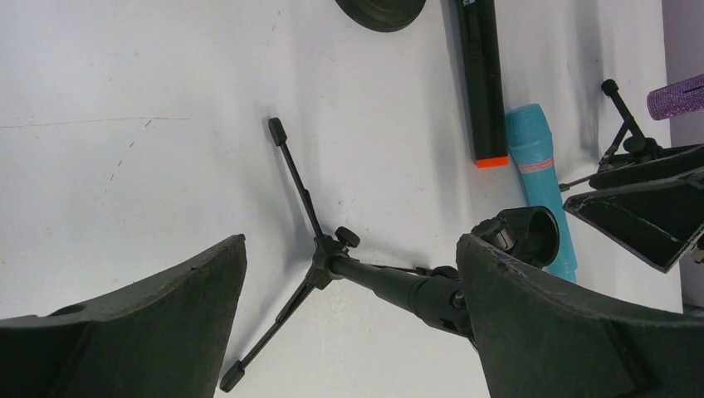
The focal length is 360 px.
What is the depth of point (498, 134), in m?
0.369
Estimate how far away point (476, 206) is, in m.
0.393
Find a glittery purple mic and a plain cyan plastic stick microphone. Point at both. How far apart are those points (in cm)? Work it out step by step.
Glittery purple mic: pixel (676, 99), depth ≈ 41.2 cm
Plain cyan plastic stick microphone: pixel (529, 134), depth ≈ 38.1 cm
Gap across the image ≈ 19.3 cm
Depth gap = 41.2 − 38.1 = 3.1 cm
Straight-line distance = √(gap across the image² + depth gap²) = √(19.3² + 3.1²) = 19.5 cm
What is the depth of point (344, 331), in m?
0.324
